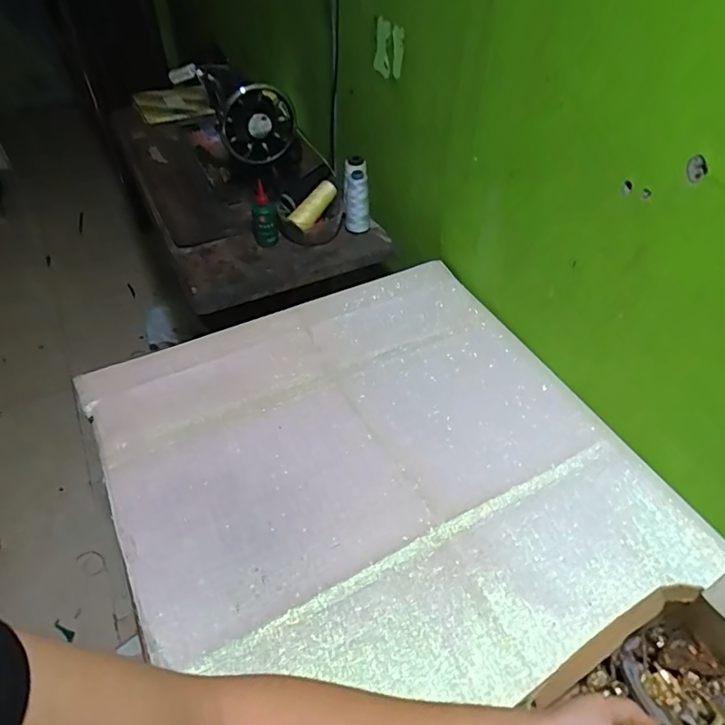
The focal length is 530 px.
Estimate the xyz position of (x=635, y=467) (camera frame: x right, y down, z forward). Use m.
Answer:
(0.345, 0.132, 0.664)

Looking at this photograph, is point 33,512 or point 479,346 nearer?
point 479,346

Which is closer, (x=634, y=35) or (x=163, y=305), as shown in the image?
(x=634, y=35)

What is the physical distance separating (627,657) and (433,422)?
13.26 inches

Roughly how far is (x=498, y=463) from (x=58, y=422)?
150.0 centimetres

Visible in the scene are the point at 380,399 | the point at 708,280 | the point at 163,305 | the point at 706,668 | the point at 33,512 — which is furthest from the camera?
the point at 163,305

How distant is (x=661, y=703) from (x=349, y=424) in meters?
0.44

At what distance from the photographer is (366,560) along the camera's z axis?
1.916 ft

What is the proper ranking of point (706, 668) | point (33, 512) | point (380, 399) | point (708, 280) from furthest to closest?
point (33, 512)
point (380, 399)
point (708, 280)
point (706, 668)

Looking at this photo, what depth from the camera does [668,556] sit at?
0.59 metres

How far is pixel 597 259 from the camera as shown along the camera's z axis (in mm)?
639

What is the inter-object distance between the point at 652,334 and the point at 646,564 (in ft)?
0.84

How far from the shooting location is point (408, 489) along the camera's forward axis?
647mm

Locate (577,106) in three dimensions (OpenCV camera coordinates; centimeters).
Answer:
(24.4, -29.1, 60.0)

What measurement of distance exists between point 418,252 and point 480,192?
0.20 meters

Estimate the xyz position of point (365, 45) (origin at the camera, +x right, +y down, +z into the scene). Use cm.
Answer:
(0.6, -60.3, 100.2)

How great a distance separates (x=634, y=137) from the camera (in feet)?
1.80

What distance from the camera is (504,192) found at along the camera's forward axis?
0.75m

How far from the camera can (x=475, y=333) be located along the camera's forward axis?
837 millimetres

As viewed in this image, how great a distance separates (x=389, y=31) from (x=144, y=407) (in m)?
0.74

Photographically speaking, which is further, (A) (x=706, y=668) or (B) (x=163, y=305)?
(B) (x=163, y=305)

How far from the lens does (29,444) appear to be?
5.317ft

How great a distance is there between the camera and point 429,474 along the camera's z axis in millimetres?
662
